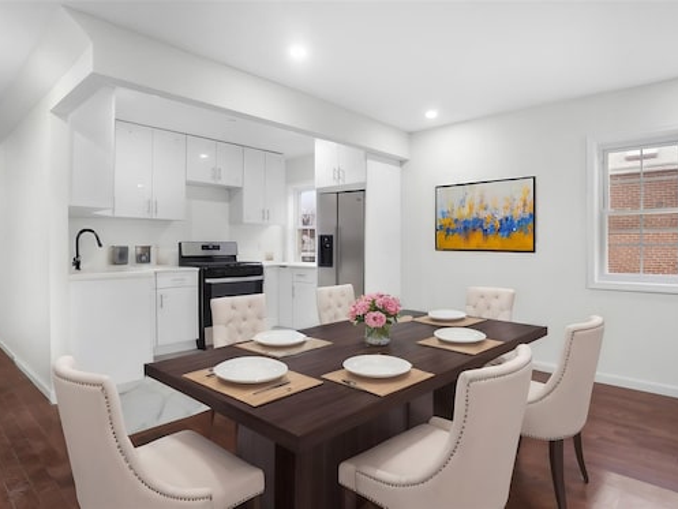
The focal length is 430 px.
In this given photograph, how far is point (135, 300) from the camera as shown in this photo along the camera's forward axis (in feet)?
11.8

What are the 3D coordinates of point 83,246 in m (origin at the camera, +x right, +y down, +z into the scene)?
(-2.83, -0.09, 4.87)

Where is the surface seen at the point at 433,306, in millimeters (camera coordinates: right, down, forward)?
(1057, 579, 4726)

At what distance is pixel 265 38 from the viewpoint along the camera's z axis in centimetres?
272

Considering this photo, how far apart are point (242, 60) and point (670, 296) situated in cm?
375

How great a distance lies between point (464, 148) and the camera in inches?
175

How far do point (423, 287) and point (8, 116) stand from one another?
4430 millimetres

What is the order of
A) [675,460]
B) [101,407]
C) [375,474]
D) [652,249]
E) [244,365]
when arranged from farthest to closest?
[652,249] → [675,460] → [244,365] → [375,474] → [101,407]

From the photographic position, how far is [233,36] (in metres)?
2.70

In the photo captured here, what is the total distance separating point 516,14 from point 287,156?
174 inches

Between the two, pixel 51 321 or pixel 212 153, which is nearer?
pixel 51 321

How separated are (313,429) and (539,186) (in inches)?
139

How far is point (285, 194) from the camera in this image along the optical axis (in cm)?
650

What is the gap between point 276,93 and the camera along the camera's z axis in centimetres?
345

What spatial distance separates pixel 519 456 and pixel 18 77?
14.8ft

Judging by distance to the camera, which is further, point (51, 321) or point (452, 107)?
point (452, 107)

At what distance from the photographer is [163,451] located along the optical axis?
1.57 metres

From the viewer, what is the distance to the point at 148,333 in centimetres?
366

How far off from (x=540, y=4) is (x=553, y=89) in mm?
1411

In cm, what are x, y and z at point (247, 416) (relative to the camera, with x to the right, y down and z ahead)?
(-28, 50, 133)

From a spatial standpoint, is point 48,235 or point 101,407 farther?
point 48,235

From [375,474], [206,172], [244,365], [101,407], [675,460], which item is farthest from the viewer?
[206,172]

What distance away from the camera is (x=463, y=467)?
4.05 feet
